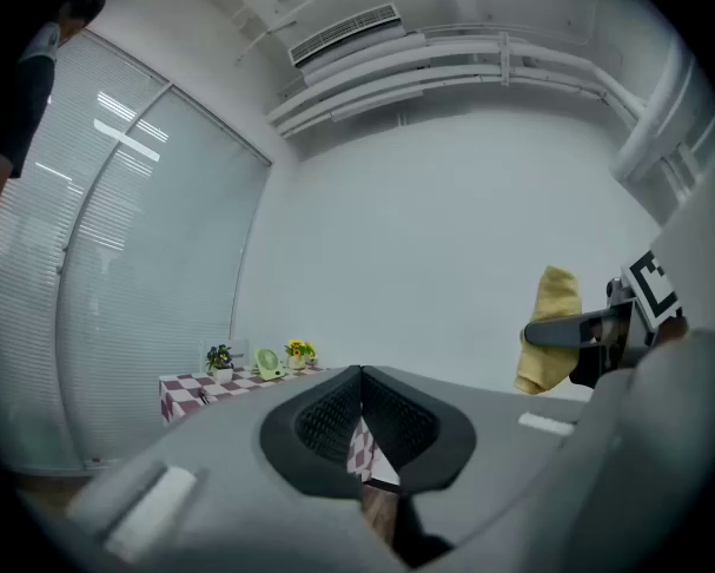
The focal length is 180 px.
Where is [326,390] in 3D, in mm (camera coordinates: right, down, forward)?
(-14, 49, 77)

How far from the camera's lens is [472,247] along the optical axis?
80.3 centimetres

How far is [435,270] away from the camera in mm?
870

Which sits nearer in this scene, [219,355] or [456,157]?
[219,355]

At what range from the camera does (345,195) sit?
1.212 m

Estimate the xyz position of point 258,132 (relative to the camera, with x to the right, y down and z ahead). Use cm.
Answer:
(-85.4, -130.6, 110.8)

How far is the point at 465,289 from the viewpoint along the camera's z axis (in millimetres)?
791

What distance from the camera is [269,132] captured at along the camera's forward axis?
120.0 cm

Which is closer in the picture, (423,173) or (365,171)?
(423,173)

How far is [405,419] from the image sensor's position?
69 mm

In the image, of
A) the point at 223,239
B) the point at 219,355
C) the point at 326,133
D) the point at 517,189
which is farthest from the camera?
the point at 326,133

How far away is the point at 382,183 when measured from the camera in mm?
1102

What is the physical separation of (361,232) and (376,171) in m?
0.506

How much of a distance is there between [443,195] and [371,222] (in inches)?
18.41

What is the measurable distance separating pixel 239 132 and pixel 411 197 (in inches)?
54.73

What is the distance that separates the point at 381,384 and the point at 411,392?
18 millimetres

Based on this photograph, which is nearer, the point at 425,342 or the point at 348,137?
the point at 425,342

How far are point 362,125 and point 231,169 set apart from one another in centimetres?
123.6

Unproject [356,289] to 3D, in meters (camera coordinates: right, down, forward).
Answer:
(-0.007, 0.017, 1.039)

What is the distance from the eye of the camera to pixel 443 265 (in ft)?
2.806

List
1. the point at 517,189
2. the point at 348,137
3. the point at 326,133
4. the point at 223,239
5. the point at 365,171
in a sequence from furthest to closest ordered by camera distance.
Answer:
the point at 326,133
the point at 348,137
the point at 365,171
the point at 223,239
the point at 517,189

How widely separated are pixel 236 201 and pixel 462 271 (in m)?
1.544

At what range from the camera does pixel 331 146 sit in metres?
1.437
